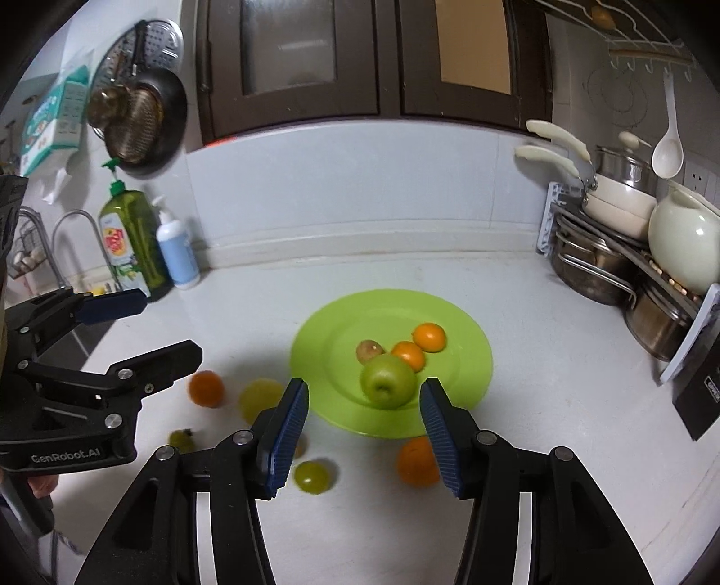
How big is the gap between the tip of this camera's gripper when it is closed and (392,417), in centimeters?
12.2

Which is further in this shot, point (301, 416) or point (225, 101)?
point (225, 101)

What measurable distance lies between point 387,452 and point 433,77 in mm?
602

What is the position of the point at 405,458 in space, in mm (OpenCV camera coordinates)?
(31, 113, 187)

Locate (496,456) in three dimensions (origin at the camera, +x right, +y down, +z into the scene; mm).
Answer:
(38, 42, 66)

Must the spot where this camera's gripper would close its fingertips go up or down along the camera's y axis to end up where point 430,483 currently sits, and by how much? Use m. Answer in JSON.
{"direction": "down", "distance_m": 0.095}

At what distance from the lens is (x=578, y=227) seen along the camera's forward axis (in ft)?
1.17

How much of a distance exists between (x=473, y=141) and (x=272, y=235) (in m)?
0.42

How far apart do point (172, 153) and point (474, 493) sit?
609 millimetres

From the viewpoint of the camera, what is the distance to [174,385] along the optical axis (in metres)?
0.28

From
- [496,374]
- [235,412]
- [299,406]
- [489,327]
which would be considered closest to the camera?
[299,406]

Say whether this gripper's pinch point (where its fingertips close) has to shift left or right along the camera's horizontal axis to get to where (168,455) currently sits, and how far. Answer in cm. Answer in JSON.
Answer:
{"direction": "left", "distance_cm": 6.1}

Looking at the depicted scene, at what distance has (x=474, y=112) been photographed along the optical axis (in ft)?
1.39

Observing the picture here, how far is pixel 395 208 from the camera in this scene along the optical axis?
487 mm

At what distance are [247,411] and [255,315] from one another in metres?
0.20

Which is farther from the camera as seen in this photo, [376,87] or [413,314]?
[376,87]

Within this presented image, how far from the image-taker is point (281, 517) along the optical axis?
0.552 feet

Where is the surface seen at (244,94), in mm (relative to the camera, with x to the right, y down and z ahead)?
(-235, -422, 386)

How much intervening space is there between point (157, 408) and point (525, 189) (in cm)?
71.1

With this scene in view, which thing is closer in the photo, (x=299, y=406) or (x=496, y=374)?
(x=299, y=406)

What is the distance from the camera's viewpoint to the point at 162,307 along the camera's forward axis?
1.368 feet

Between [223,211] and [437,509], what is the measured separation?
56.0 cm

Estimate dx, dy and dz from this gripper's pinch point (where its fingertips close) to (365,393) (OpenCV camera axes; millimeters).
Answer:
(0, 39, 112)

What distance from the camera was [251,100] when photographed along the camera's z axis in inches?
15.42

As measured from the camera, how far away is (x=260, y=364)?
1.005 ft

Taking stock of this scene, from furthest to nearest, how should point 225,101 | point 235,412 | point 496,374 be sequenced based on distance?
point 225,101 → point 496,374 → point 235,412

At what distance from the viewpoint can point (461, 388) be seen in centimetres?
25.1
